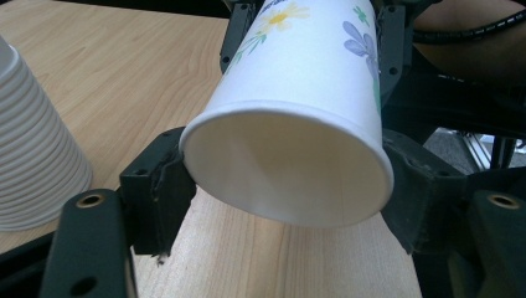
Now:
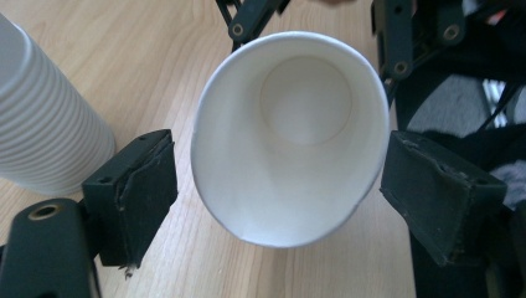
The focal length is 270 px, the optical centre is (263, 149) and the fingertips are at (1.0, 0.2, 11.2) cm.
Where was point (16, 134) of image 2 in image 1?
out of view
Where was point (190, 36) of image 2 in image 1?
[183, 86]
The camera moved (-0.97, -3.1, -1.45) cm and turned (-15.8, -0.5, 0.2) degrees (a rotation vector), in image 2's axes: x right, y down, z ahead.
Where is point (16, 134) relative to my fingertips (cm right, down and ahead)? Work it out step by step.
In image 1: out of view, so can't triangulate
Estimated depth ≈ 14.4 cm
Right of the camera = (x − centre x) × depth / focal length = (16 − 263) × 14.4 / 270 = -13.2 cm
Down from the camera = (y − centre y) × depth / focal length = (134 − 149) × 14.4 / 270 = -0.8 cm
From the fingertips = (right, down, depth) − fingertips = (-13.2, -0.8, 14.4) − (1.0, 0.2, 11.2) = (-14.2, -1.0, 3.2) cm
If I closed now, would that point be between the fingertips? no
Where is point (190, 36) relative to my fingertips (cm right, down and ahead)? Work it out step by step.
In image 1: (183, 86)
Lens distortion: small
Without the rotation = (183, 86) rotated by (15.8, 0.5, -0.2) degrees = (176, 0)
Shift in y = 0 − 36 = -36 px
Pixels from centre = 0 − 149 = -149 px
Depth = (focal length × move down − pixels from centre × move ahead) / shift = (270 × (-3.1) − (-149) × (-1.45)) / (-36) = (-837 − 216.05) / (-36) = -1053.05 / (-36) = 29.3 cm
Right of the camera = (x − centre x) × depth / focal length = (190 − 263) × 29.3 / 270 = -7.9 cm
Down from the camera = (y − centre y) × depth / focal length = (36 − 149) × 29.3 / 270 = -12.3 cm
From the fingertips = (right, down, depth) − fingertips = (-7.9, -12.3, 29.3) − (1.0, 0.2, 11.2) = (-8.9, -12.5, 18.1) cm
If I closed now, would that point be between the fingertips? no
